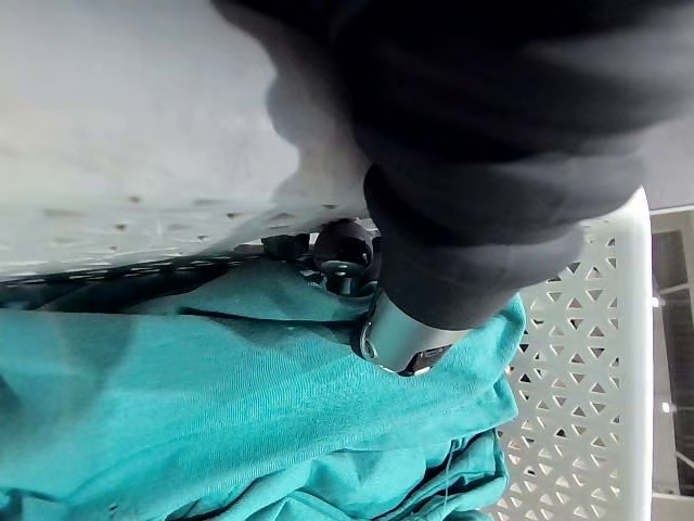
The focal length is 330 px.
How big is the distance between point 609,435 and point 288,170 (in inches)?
8.46

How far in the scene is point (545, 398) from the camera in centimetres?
19.5

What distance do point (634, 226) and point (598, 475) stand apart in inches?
5.36

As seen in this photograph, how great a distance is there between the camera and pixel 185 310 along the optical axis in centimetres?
10.6

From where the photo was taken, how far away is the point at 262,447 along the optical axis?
11.2 centimetres

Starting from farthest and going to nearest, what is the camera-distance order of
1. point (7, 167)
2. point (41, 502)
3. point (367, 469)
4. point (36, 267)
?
point (367, 469)
point (41, 502)
point (36, 267)
point (7, 167)

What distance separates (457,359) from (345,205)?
0.092 meters

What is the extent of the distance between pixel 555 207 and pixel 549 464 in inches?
8.39

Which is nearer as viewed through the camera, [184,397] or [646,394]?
[184,397]

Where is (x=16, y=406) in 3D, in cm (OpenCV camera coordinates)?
(-9.8, 3.9, 9.3)

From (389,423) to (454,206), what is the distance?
10.4cm

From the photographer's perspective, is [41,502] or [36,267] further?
[41,502]

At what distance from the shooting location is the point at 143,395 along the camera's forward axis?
0.097m

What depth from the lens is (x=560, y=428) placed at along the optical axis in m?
0.192

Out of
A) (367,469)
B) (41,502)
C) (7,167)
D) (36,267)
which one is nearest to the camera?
(7,167)

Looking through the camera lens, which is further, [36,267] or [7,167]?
[36,267]

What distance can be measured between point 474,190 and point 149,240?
0.219ft

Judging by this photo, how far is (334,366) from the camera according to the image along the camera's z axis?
0.109 m

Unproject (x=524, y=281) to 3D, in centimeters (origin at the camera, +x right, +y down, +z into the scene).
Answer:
(3.2, 0.2, 6.3)

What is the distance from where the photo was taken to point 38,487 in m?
0.097

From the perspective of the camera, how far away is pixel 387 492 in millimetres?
159

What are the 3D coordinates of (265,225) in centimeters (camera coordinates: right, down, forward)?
(-2.1, -1.1, 7.7)

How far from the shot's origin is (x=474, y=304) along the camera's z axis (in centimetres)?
6.9
